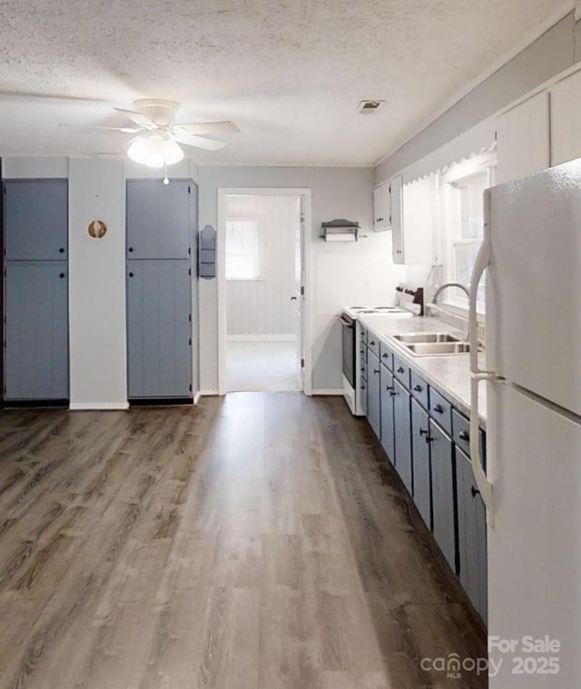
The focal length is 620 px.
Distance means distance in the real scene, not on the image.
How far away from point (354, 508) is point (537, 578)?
7.21 feet

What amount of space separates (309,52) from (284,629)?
100 inches

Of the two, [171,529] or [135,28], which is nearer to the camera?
[135,28]

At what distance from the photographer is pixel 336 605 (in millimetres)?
2449

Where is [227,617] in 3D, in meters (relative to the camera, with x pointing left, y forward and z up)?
(0.24, 2.37, -1.05)

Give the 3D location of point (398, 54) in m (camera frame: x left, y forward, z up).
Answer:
(-0.53, 3.01, 1.41)

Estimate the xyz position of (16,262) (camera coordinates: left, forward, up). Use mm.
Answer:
(2546, 5738, 760)

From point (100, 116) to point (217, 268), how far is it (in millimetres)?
2284

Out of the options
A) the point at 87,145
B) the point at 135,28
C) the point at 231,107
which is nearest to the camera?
the point at 135,28

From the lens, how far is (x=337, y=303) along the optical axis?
250 inches

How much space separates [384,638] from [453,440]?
763 millimetres

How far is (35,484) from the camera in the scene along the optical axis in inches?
150

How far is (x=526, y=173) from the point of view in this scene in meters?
2.50

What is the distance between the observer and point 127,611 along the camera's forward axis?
2.41 metres

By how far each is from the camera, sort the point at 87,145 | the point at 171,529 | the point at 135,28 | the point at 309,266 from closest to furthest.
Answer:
the point at 135,28 → the point at 171,529 → the point at 87,145 → the point at 309,266

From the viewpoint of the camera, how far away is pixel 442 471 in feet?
8.37

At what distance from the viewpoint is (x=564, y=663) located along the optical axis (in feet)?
3.74

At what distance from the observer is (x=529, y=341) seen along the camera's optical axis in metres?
1.27

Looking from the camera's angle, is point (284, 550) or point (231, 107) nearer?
point (284, 550)

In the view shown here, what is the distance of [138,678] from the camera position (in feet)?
6.57

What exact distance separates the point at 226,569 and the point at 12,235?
14.0 ft

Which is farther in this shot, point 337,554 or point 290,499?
point 290,499

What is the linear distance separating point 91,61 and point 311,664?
9.47 feet
